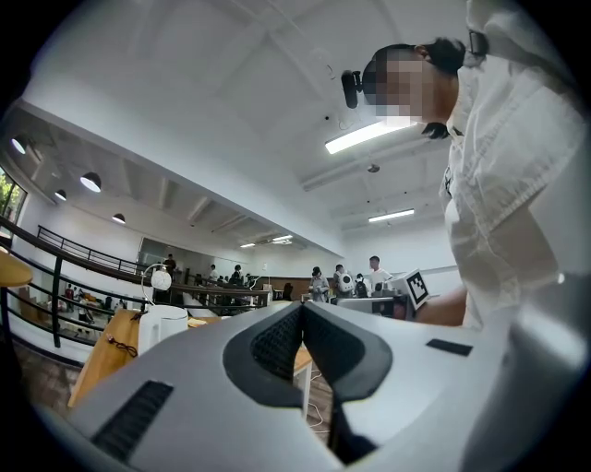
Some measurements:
Say which is more distant from the camera: the spot at [415, 227] or the spot at [236, 257].
Answer: The spot at [236, 257] is deeper.
Say which is more distant from the camera: the spot at [184, 247] or the spot at [423, 246].
Answer: The spot at [184, 247] is deeper.
Say which is more distant from the camera: the spot at [271, 143] or the spot at [186, 267].
Answer: The spot at [186, 267] is deeper.
More than 2m between the camera and the spot at [410, 225]? (Y/N)
Answer: Y
dist the spot at [184, 247] to the spot at [423, 246]? Give it in m.
Answer: Just about 9.03m.
